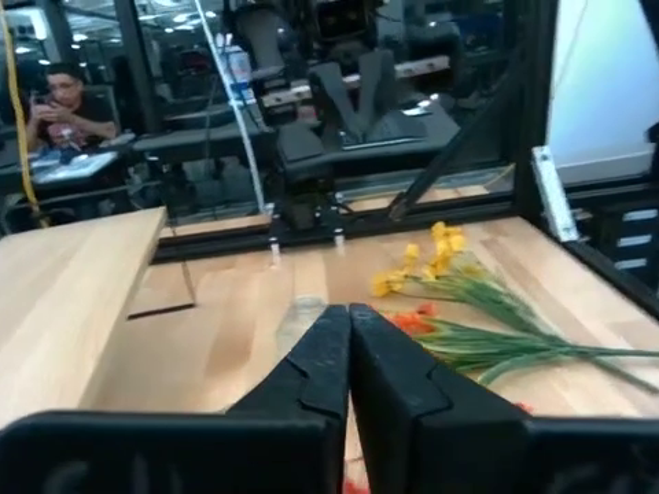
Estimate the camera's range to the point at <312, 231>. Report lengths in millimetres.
733 millimetres
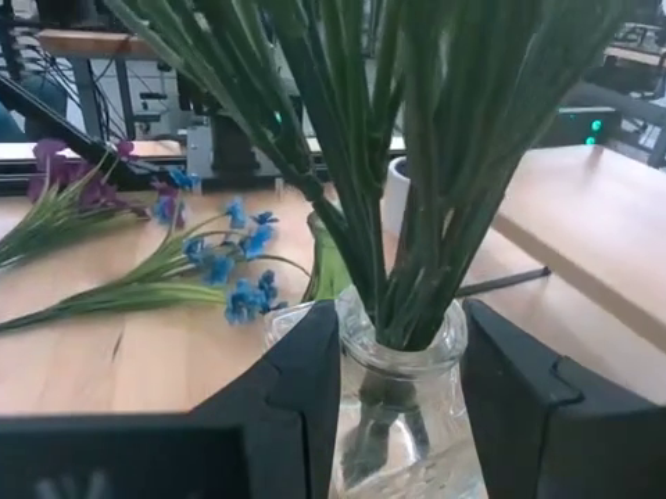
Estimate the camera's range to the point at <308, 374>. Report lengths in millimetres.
69 millimetres
